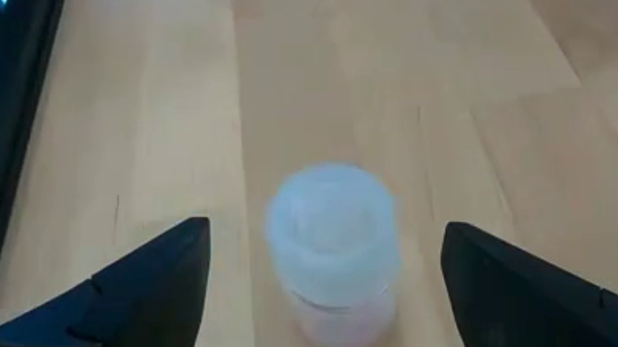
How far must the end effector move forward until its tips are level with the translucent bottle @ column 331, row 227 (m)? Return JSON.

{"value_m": 0.010}

